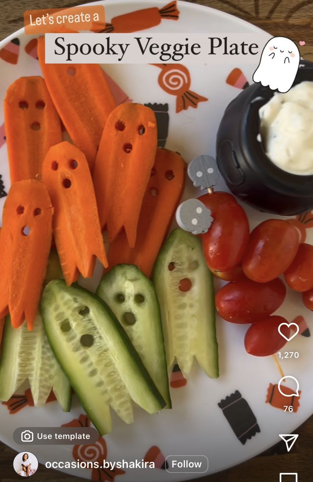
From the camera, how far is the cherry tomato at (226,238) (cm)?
I'd say 23.1 centimeters.
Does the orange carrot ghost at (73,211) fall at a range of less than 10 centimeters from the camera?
nope
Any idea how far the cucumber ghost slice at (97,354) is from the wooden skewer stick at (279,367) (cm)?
Around 8.3 centimeters.
